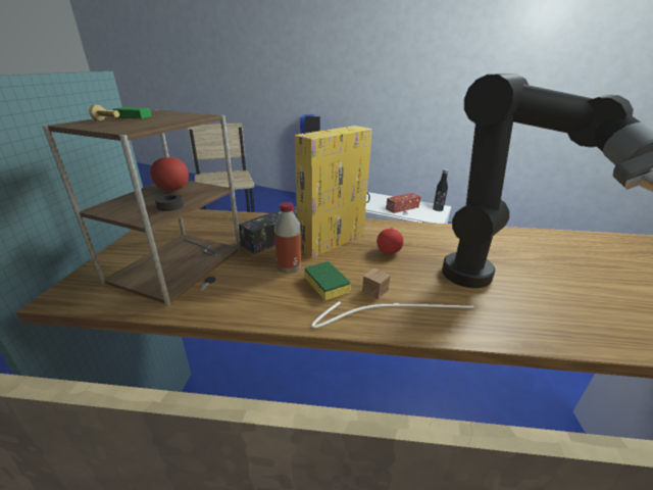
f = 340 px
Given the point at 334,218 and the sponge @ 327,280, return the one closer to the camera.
the sponge @ 327,280
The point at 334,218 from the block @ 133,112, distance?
49.8 cm
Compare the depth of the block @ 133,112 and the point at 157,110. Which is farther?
the point at 157,110
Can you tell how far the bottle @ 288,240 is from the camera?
76.9 cm
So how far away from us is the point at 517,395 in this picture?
151.6 cm
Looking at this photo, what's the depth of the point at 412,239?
98.1 cm
